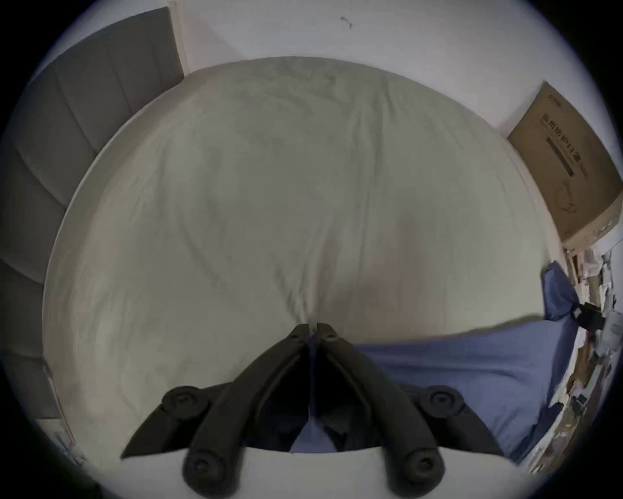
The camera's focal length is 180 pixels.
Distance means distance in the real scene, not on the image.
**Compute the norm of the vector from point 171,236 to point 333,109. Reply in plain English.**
Roughly 0.255 m.

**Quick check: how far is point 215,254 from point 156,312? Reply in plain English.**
Around 0.067 m.

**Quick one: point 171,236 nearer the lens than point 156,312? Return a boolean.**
false

